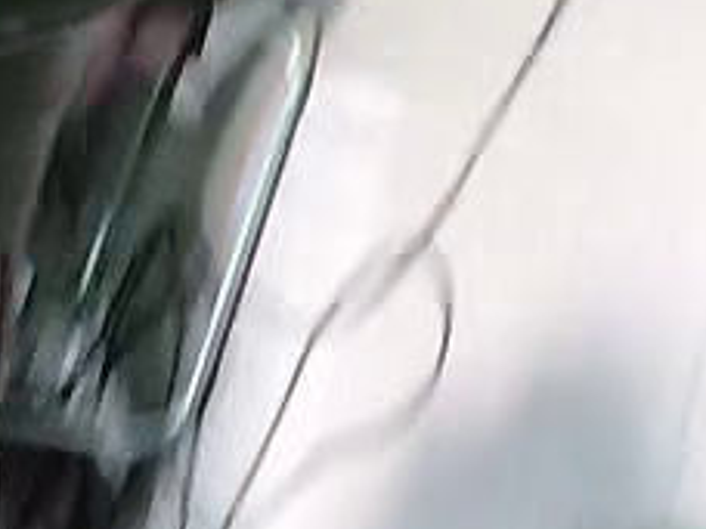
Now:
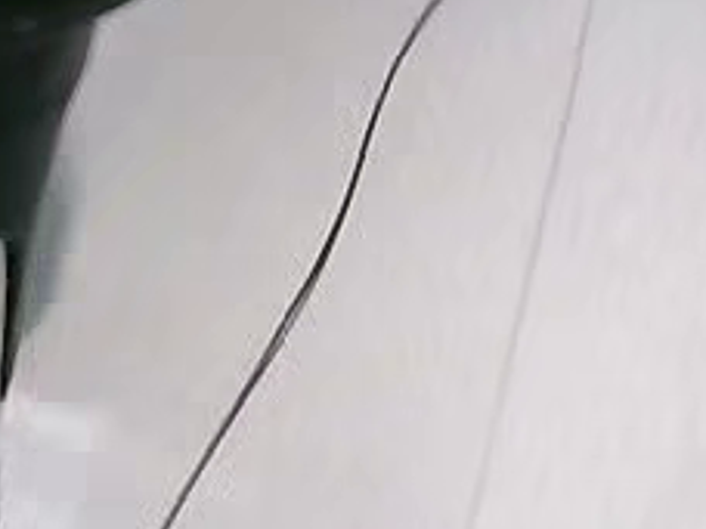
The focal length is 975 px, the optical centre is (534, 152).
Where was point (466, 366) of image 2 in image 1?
out of view
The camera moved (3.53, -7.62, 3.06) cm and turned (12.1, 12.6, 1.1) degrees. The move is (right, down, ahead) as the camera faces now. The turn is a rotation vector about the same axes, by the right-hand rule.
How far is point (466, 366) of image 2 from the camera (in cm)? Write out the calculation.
Match in image 1: out of view, so can't triangulate
Depth ≈ 57.1 cm
